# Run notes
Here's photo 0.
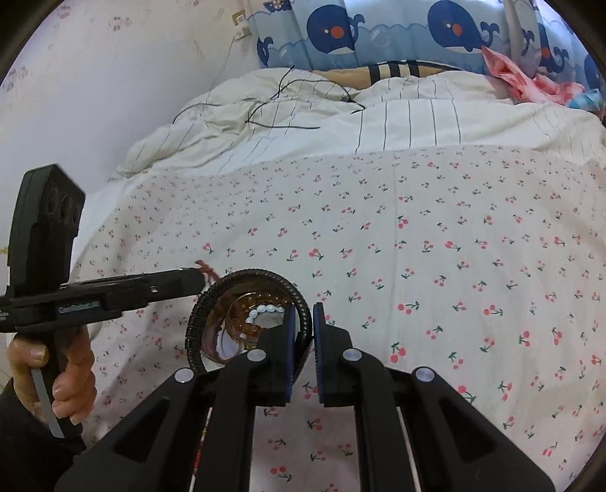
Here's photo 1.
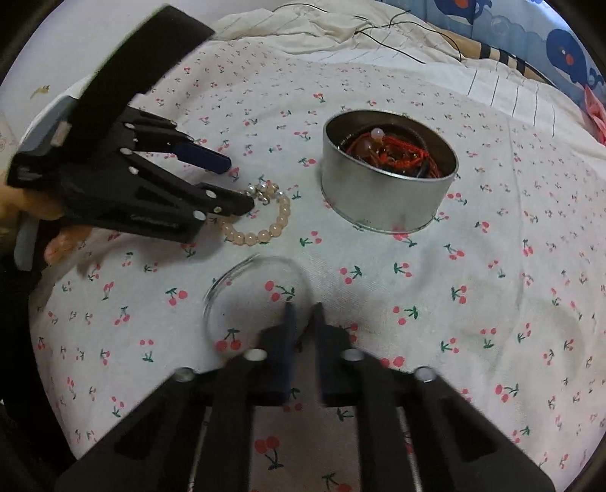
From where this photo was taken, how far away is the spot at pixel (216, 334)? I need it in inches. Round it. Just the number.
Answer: 5
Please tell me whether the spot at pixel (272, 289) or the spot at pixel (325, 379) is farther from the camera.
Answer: spot at pixel (272, 289)
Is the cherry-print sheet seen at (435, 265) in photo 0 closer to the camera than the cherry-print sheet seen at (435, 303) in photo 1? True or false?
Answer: False
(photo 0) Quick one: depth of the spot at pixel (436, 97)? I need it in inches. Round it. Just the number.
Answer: 18
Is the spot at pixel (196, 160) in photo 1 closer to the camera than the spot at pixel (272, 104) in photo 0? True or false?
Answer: True
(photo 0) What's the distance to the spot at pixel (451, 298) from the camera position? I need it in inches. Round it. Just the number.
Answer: 7
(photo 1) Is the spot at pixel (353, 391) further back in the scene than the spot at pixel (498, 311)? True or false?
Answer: False
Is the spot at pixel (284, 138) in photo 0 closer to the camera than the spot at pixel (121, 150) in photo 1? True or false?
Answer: False
